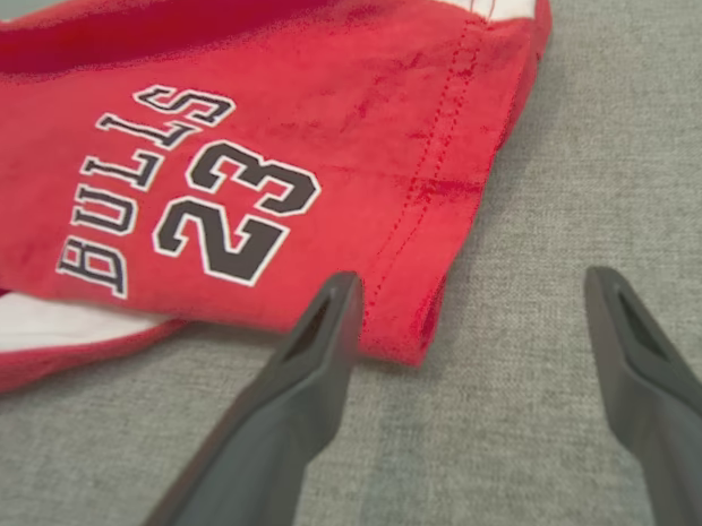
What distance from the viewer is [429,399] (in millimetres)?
123

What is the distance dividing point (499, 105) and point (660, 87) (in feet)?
0.214

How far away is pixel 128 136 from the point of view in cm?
16.0

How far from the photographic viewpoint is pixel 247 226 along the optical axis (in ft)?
0.458

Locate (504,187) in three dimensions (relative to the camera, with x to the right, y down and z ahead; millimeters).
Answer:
(43, -21, 153)

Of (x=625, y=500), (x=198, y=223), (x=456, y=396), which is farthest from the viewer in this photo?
(x=198, y=223)

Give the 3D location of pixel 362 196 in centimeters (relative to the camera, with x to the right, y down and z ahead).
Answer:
(0.3, -1.7, 14.1)

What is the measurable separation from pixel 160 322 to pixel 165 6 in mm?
91

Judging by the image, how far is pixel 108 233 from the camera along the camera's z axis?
0.150 m

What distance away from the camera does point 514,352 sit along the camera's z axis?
0.123 m

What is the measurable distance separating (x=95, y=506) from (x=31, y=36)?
14.3 cm

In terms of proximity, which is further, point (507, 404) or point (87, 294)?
point (87, 294)

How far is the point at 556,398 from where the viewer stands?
4.49 inches

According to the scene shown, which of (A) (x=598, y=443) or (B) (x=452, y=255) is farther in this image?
(B) (x=452, y=255)

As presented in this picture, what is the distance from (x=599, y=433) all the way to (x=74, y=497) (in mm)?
117

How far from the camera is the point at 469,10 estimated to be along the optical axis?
0.475 ft

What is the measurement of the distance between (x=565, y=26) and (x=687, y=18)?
0.045 meters

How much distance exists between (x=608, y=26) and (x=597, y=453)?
160 millimetres

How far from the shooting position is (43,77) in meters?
0.198

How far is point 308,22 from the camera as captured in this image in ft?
0.519

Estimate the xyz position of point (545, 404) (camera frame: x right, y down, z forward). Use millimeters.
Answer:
(41, 30, 114)

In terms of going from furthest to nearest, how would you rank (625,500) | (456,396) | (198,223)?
(198,223)
(456,396)
(625,500)

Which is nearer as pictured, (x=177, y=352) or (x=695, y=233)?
(x=695, y=233)
